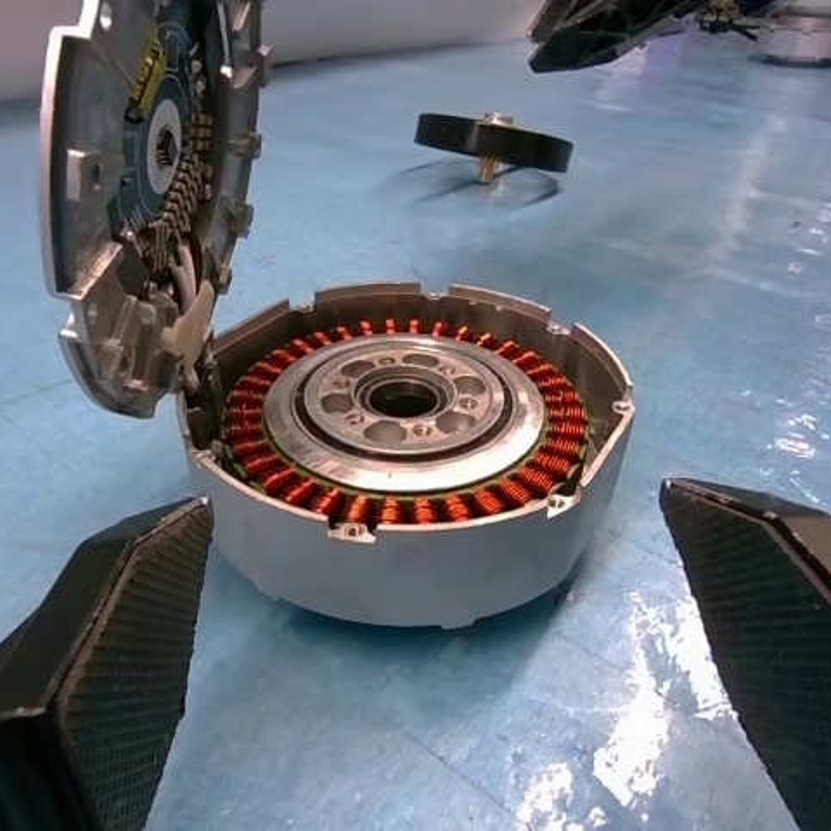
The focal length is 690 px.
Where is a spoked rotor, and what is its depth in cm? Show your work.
Pixel: (496, 142)
Edge pixels: (424, 146), (571, 150)
Size in pixels = √((571 - 424)² + (150 - 146)²) = 147 px
Real size ≈ 7.1 cm
Depth = focal length · real size / size in pixels = 690 · 7.1 / 147 = 33.3 cm
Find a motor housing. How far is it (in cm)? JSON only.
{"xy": [407, 459], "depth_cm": 12.8}
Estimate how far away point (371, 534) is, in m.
0.117
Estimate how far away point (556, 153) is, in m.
0.327
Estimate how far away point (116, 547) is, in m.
0.079
